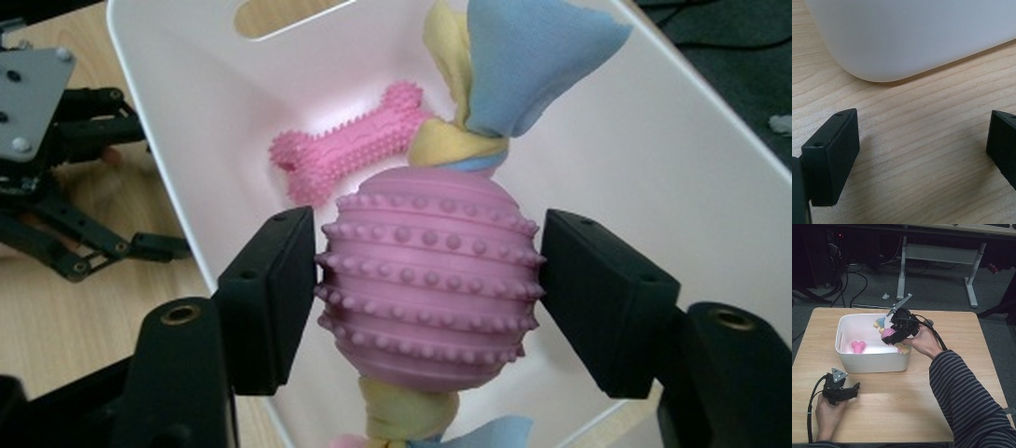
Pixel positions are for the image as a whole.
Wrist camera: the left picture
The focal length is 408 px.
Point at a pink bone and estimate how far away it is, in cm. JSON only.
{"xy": [349, 155], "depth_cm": 27.2}
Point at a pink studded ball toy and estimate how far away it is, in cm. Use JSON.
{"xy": [430, 284], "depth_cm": 7.2}
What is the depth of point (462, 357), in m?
0.07
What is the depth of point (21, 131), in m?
0.17
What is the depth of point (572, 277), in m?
0.09
